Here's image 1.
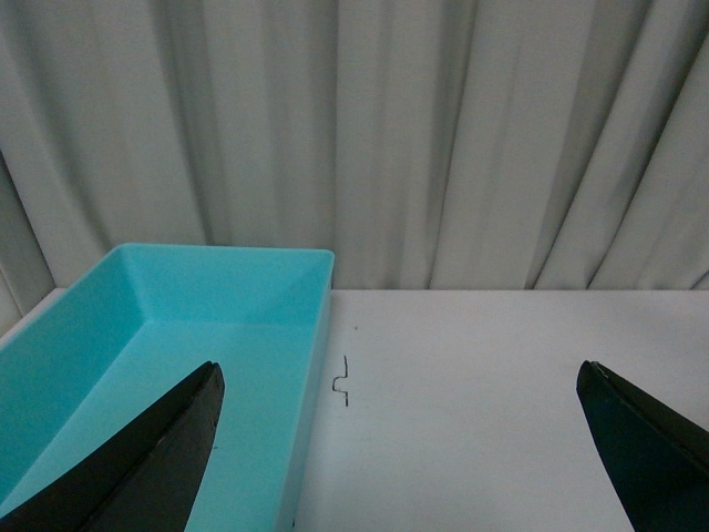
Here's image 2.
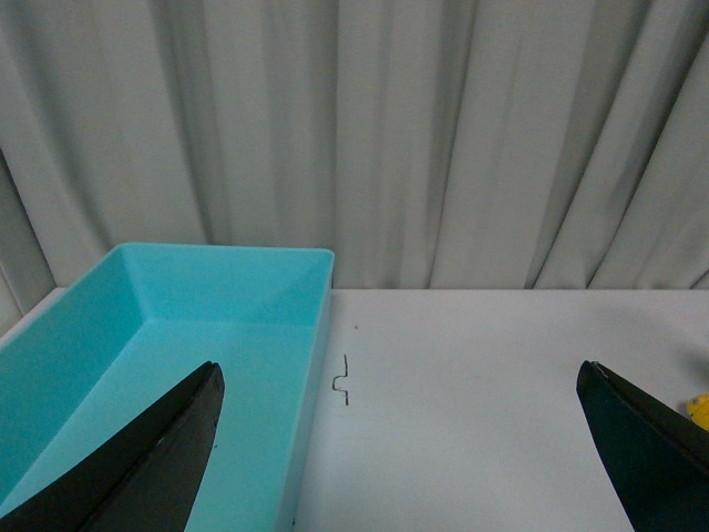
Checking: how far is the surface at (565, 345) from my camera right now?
50.8 centimetres

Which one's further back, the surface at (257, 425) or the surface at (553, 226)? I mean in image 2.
the surface at (553, 226)

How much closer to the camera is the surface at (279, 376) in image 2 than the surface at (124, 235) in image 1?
9.7 centimetres

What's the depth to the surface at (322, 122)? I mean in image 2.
47.6 centimetres

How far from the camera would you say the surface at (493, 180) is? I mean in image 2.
49.6 centimetres

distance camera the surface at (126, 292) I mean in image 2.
49.5 centimetres

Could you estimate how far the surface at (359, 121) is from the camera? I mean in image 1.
46.3 centimetres

